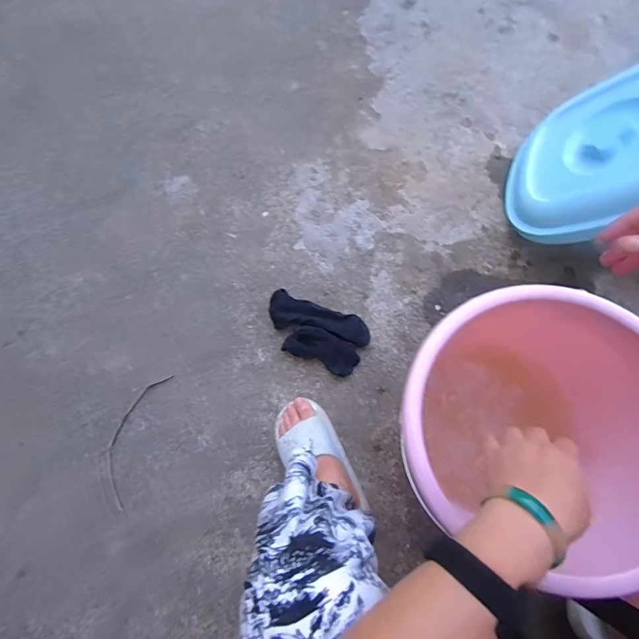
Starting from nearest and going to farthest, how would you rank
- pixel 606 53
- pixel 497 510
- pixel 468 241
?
1. pixel 497 510
2. pixel 468 241
3. pixel 606 53

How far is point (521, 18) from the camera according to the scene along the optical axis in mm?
936

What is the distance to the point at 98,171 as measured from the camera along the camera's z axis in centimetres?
86.8

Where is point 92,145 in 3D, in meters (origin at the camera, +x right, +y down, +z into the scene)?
(-0.503, -0.385, 0.884)

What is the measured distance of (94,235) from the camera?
2.747ft

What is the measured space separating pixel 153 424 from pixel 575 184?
34.23 inches

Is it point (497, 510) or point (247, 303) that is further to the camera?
point (247, 303)

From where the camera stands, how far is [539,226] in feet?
2.436

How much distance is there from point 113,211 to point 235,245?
272 millimetres

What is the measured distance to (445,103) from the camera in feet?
2.957

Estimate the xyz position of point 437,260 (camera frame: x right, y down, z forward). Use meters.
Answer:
(0.237, -0.119, 0.802)

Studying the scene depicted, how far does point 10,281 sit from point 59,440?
34.1 centimetres

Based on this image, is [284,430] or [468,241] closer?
[284,430]

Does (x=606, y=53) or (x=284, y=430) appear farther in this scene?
(x=606, y=53)

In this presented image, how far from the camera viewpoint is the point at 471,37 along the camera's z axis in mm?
933

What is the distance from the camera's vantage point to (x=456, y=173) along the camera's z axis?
0.848 metres

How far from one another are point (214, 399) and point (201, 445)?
0.085 metres

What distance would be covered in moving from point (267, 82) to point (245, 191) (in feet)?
0.914

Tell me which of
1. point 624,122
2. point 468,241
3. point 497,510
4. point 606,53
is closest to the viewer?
point 497,510

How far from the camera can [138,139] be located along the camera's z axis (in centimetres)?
88.4

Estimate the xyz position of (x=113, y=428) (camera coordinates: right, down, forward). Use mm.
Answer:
(-383, 203, 741)

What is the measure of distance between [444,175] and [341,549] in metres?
0.753

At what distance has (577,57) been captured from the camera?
0.908 m
